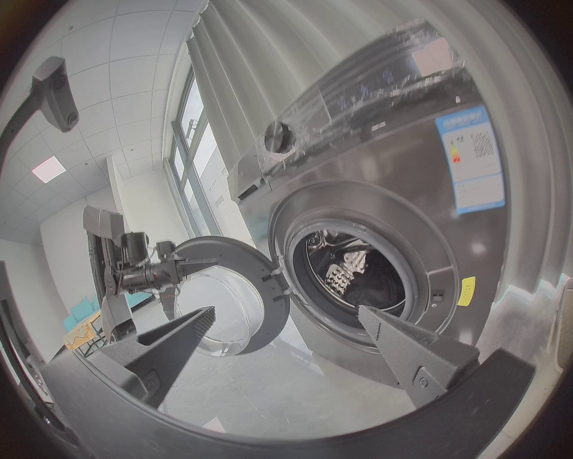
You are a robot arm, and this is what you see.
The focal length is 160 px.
In this image, the depth of point (410,256) is roughly 7.6 inches.
Seen from the camera, point (170,145) lies further off than point (388,136) by about 93.3 inches.
In this image, the depth of point (169,311) is roughly 16.8 inches.
Point (424,291) has a depth from the camera of 7.5 inches.
